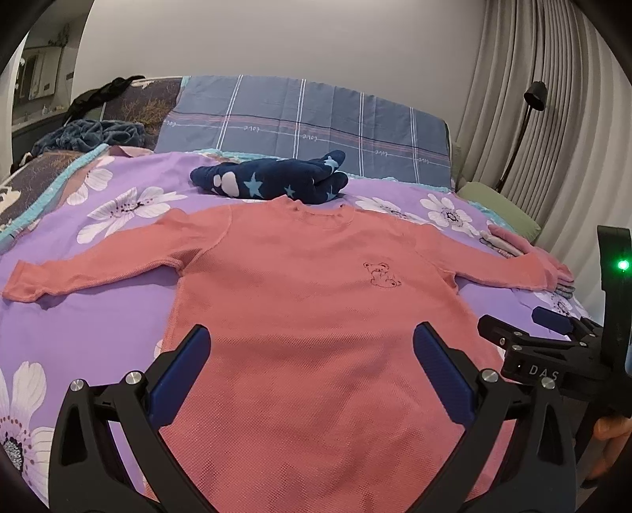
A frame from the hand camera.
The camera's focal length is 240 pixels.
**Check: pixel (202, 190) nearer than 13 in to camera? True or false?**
false

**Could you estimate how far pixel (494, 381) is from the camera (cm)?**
Roughly 5.6 cm from the viewpoint.

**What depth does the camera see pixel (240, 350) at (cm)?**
It's about 19.1 cm away.

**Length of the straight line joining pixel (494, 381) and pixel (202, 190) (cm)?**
The distance is about 65.7 cm.

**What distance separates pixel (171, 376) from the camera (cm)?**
I'd estimate 6.8 cm.

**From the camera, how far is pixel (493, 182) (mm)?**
About 1144 mm.

